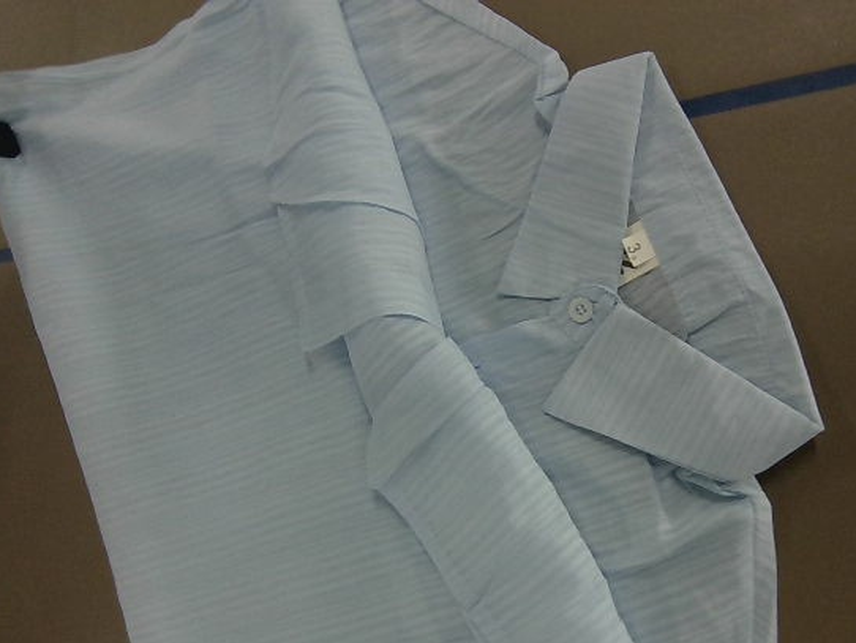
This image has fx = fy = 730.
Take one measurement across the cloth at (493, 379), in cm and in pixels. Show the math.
Physical size ≈ 39.9 cm
Opposite edges: (54, 379), (806, 379)
Size in pixels = 806 - 54 = 752 px
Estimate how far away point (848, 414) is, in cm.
31.3
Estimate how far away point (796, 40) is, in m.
0.341
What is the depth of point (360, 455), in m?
0.370
